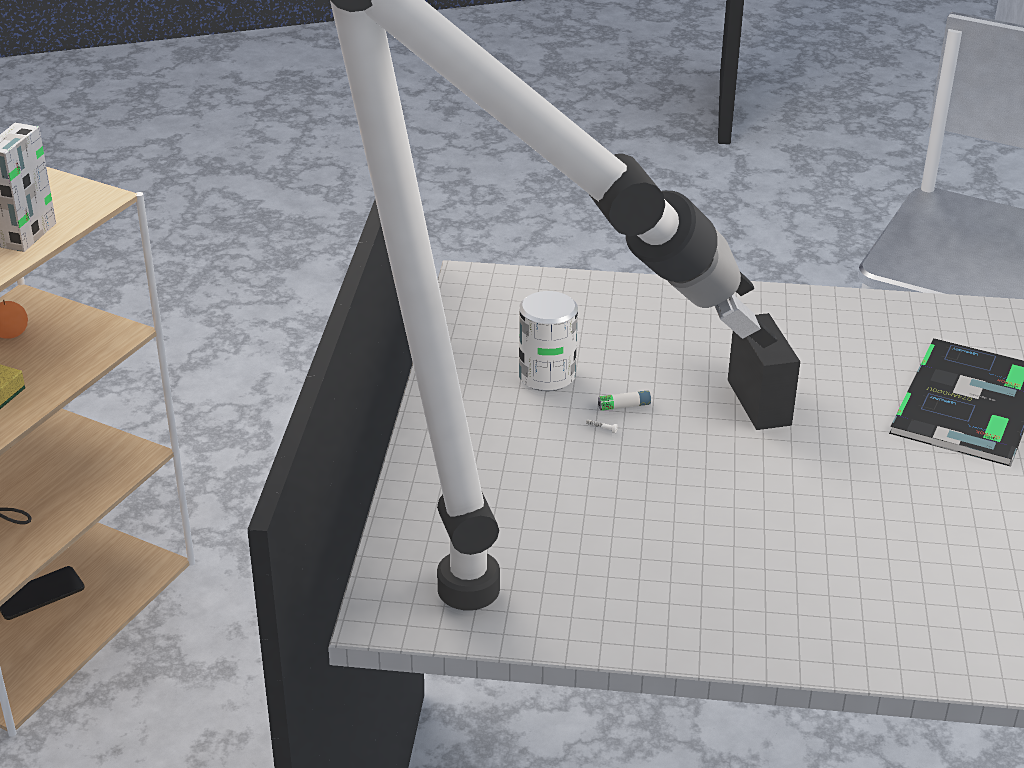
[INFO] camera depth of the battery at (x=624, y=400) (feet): 6.7
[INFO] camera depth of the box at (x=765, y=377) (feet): 6.4
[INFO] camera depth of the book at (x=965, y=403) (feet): 6.7
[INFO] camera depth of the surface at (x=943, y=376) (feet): 6.8
